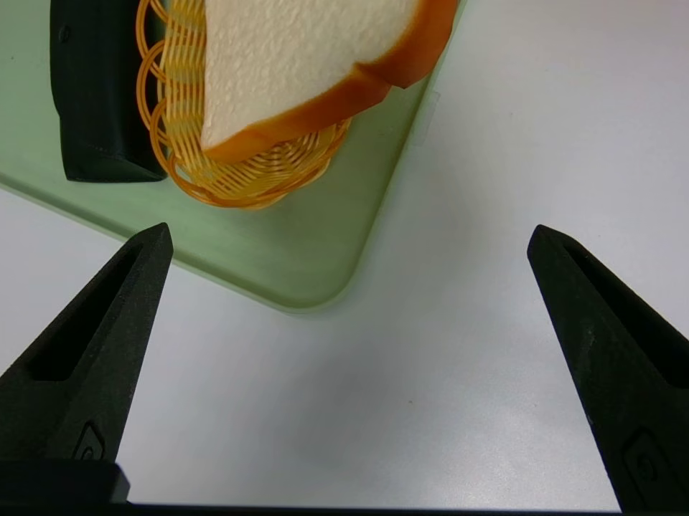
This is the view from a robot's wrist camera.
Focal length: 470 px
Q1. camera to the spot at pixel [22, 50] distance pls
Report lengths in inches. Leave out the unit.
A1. 12.3

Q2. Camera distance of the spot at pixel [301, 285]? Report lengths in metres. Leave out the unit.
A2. 0.258

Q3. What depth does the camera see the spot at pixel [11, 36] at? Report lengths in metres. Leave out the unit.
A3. 0.316

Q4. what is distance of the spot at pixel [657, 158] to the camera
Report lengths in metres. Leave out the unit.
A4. 0.235

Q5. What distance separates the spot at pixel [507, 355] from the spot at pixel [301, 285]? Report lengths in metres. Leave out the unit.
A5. 0.112

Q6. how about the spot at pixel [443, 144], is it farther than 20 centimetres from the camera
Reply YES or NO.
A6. YES

